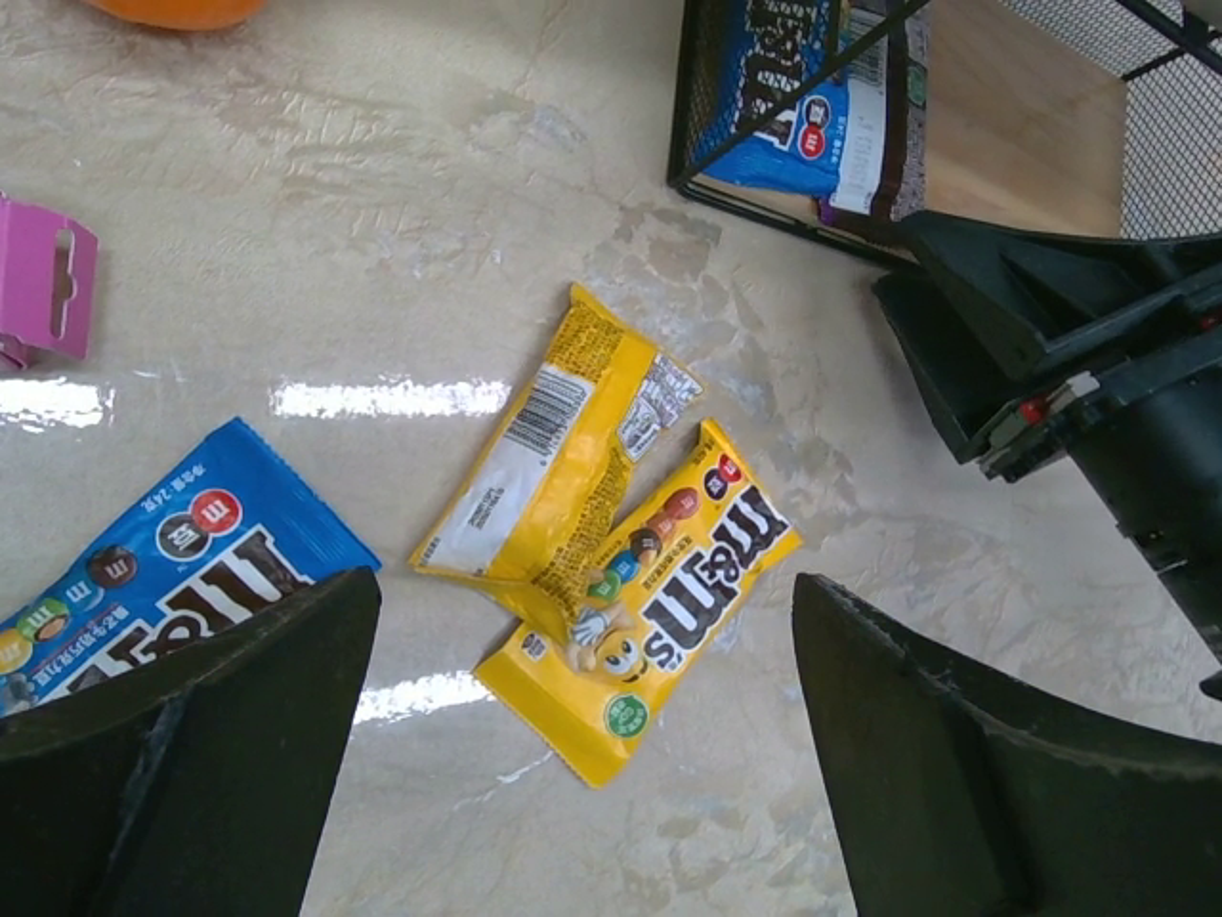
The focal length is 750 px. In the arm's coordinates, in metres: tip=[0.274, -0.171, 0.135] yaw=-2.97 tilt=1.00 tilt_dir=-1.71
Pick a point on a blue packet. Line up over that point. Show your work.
Blue packet: at (231, 533)
Where the gripper would land: (452, 564)
Offset right in the picture ≈ -0.065 m
Offset up in the picture ≈ 0.009 m
Picture right, in the arm's axes = (cos(yaw), sin(yaw)) = (cos(-2.97), sin(-2.97)) = (-0.985, -0.171)
Picture up, in the arm's axes = (-sin(yaw), cos(yaw)) = (0.171, -0.985)
Move = offset right × picture right + offset up × picture up = -0.065 × (-0.985, -0.171) + 0.009 × (0.171, -0.985) = (0.066, 0.002) m
Target = tip + move = (0.274, -0.171) + (0.066, 0.002) = (0.340, -0.169) m
Distance to move = √(0.066² + 0.002²) = 0.066 m
Lined up before moving (within 0.02 m)? 0.066 ≥ 0.02, so no
